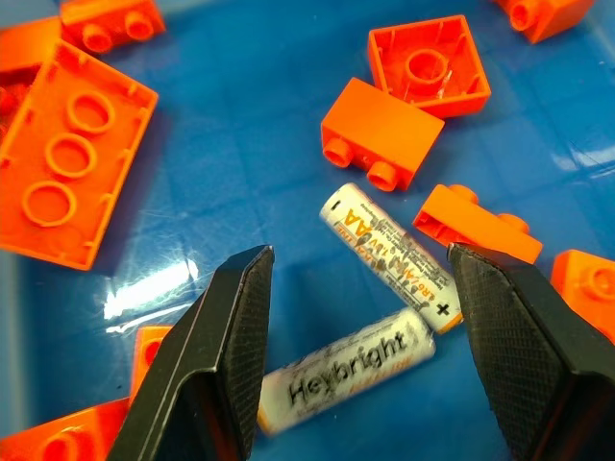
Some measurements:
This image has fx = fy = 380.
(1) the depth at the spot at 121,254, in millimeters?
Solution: 126 mm.
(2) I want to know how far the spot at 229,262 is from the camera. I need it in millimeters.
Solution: 86 mm.
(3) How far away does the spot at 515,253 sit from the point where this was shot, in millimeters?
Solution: 106 mm.
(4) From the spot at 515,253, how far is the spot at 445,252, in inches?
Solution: 0.8 in.
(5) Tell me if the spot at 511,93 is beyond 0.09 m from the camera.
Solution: Yes.
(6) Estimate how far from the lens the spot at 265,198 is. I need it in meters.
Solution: 0.131 m.
